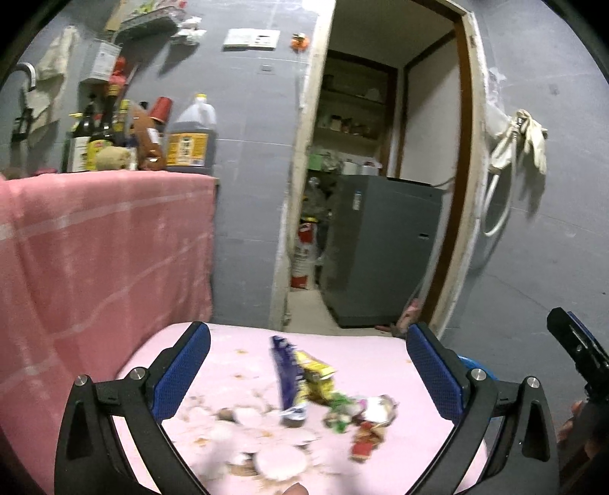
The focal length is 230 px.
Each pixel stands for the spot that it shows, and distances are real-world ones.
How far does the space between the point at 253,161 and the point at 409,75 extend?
1863 millimetres

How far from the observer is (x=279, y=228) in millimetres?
708

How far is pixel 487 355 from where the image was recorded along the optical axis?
677mm

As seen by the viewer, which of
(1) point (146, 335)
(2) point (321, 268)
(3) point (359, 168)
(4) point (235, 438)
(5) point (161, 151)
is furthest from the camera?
(3) point (359, 168)

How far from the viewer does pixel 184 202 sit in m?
0.391

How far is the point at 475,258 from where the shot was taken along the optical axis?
0.798 m

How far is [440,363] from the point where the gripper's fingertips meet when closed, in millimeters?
79

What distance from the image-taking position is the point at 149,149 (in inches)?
17.47

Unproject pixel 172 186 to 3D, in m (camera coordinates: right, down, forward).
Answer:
(-0.219, -0.115, 0.328)

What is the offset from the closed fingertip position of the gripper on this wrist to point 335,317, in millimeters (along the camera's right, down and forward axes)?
(176, 325, 1214)

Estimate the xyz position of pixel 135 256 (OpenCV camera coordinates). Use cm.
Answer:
(-22.9, 0.0, 25.5)

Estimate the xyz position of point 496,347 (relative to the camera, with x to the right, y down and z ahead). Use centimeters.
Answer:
(75.7, 36.2, 64.1)

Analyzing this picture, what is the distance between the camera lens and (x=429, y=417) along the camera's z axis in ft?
0.718

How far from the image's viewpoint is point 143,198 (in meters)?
0.250

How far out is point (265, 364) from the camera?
30.4cm

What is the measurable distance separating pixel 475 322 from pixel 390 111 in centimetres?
179.6

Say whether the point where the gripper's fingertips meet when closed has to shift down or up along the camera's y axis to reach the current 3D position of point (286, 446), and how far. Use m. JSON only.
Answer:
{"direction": "down", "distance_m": 0.156}

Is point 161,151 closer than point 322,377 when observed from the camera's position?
No

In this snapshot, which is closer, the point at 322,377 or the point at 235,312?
the point at 322,377

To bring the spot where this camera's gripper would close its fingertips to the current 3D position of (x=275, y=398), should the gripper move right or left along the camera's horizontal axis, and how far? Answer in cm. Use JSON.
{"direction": "left", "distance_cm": 3.7}

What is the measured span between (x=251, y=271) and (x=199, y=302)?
0.730 ft

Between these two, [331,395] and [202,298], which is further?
[202,298]

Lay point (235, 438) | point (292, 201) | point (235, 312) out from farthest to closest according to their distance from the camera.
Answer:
point (235, 312) → point (292, 201) → point (235, 438)

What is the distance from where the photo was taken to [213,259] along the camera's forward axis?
2.313 feet

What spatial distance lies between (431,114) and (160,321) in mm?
1800

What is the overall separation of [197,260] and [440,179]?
1341mm

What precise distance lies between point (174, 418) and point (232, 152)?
2.147ft
